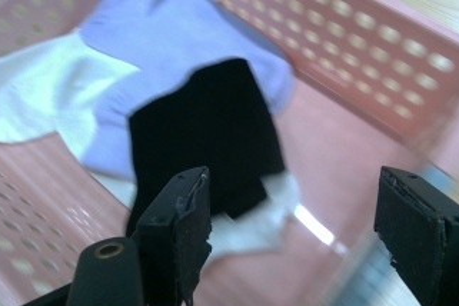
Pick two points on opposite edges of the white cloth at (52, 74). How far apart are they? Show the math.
True size: about 9.8 cm
Opposite edges: (14, 142), (76, 34)
Size in pixels = sqrt((76 - 14)^2 + (142 - 34)^2) = 125 px
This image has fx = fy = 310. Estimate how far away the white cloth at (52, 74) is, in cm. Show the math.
Distance from the camera = focal length * true size / size in pixels = 310 * 9.8 / 125 = 24.3 cm
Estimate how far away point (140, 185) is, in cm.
19.3
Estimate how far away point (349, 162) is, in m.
0.212
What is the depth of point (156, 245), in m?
0.068
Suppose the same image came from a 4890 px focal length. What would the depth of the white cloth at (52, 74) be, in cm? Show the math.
Distance from the camera = focal length * true size / size in pixels = 4890 * 9.8 / 125 = 383.4 cm
